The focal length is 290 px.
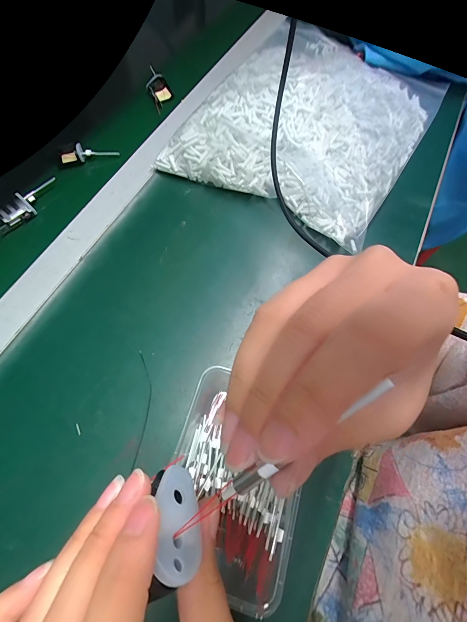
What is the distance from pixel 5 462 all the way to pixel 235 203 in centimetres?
40.8

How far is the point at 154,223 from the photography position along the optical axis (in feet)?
1.33

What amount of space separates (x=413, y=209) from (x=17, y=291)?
545 millimetres

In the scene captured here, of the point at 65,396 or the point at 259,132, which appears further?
the point at 259,132

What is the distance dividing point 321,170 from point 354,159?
0.06m

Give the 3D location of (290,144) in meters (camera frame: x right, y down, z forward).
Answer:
(0.085, -0.249, 0.438)

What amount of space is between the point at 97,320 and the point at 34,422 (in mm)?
122

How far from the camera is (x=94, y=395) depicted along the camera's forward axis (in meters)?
0.32

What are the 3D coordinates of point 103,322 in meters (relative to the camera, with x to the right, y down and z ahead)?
(-0.154, 0.013, 0.349)

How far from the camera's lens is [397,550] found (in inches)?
8.39

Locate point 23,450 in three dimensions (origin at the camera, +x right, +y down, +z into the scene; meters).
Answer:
(-0.212, 0.141, 0.295)

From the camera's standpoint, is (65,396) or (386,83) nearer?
(65,396)

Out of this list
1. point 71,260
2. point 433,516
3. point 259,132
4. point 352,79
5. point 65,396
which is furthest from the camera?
point 352,79

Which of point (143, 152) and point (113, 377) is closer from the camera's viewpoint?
point (113, 377)

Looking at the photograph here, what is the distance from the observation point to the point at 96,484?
11.16 inches

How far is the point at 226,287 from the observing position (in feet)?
1.24

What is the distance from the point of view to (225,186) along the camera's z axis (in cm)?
42.9

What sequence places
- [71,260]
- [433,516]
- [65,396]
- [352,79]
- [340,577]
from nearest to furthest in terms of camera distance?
[433,516] → [340,577] → [65,396] → [71,260] → [352,79]

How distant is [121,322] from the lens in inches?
13.78

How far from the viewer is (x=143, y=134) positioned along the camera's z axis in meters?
0.50

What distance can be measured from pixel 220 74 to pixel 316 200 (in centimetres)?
30.4

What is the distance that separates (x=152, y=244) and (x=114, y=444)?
0.805ft

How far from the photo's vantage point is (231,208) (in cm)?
42.7
